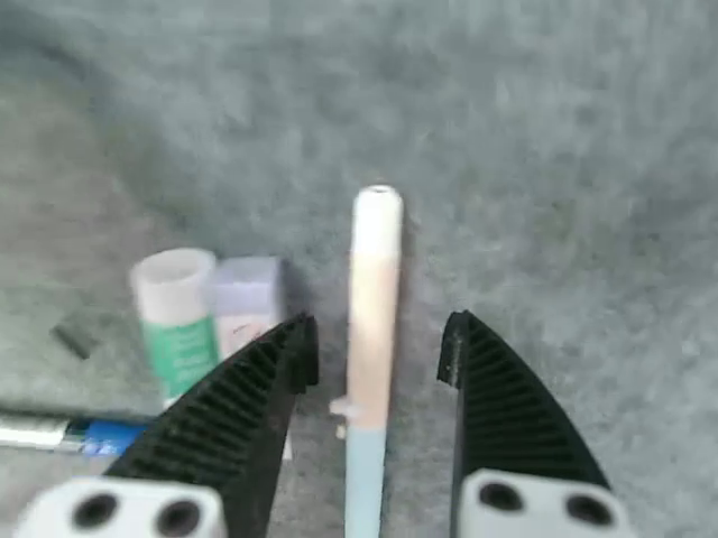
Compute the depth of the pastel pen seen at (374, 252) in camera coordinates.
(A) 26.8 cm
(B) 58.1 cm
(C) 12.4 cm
(C) 12.4 cm

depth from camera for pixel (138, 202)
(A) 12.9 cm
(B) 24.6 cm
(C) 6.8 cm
(A) 12.9 cm

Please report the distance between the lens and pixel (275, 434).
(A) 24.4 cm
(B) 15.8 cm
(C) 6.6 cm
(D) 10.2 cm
(D) 10.2 cm

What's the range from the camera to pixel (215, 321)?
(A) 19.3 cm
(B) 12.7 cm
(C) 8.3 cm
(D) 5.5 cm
(B) 12.7 cm

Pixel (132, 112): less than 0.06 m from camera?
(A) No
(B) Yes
(A) No

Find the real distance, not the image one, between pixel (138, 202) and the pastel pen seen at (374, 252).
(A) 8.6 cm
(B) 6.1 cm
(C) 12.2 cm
(B) 6.1 cm

